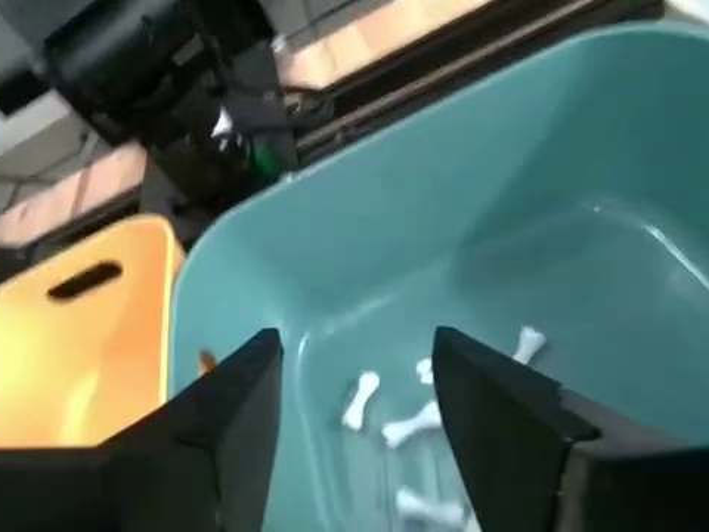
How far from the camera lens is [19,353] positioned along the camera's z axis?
0.247 m

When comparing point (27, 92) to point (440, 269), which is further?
point (27, 92)

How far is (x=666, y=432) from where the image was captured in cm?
16.6

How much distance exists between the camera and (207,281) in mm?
196

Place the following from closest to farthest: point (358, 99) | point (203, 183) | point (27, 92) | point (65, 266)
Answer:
point (65, 266) → point (203, 183) → point (358, 99) → point (27, 92)

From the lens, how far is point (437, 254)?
0.232m

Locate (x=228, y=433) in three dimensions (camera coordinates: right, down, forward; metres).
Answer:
(-0.016, 0.022, 0.061)

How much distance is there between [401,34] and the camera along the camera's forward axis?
38.0 centimetres

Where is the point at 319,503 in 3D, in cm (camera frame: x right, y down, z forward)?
(-1.4, 9.6, 19.3)

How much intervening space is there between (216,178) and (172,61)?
74 mm

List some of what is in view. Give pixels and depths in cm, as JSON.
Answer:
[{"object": "teal tray", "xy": [325, 251], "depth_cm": 21.8}]

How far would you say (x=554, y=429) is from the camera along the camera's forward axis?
64 millimetres

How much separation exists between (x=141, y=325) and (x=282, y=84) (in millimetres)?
221

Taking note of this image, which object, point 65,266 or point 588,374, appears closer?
point 588,374

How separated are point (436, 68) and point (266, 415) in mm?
303

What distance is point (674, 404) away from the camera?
170 millimetres

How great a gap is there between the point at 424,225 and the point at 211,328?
104 mm

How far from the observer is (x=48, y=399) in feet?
0.847
